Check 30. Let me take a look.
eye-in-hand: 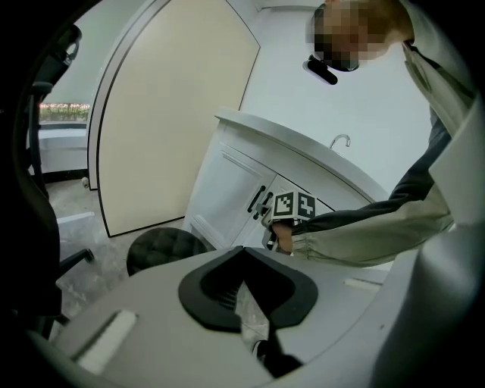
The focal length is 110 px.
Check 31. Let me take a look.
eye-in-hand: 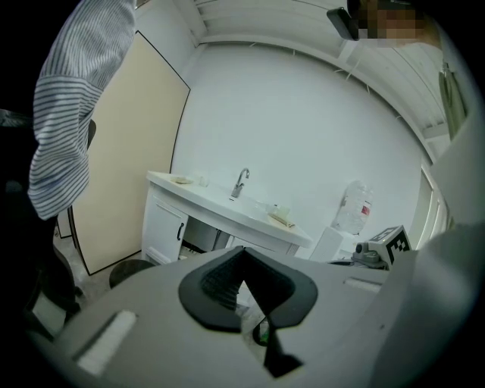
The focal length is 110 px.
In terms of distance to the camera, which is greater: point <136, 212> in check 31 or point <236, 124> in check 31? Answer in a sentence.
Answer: The farther one is point <236, 124> in check 31.
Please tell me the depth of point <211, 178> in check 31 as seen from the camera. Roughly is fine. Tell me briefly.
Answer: 1.04 metres or so.
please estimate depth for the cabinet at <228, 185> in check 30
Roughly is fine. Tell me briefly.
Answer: 0.48 metres from the camera.
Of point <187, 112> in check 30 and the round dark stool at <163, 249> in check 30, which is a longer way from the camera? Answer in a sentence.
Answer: Point <187, 112> in check 30 is more distant.
